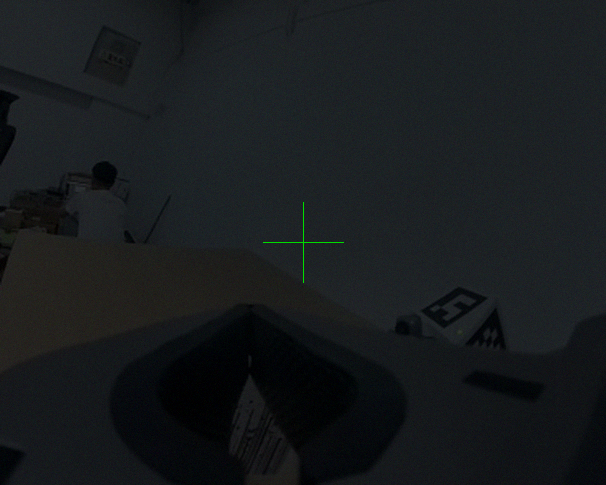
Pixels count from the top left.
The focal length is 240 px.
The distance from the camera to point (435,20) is 29.4 inches.
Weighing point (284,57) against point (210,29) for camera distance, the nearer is point (284,57).
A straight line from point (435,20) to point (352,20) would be 16.8 inches long.
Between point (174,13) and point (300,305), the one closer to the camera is point (300,305).
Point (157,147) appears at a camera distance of 78.9 inches.
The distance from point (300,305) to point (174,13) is 125.9 inches.
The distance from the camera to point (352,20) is 36.9 inches.
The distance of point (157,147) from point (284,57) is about 64.0 inches.
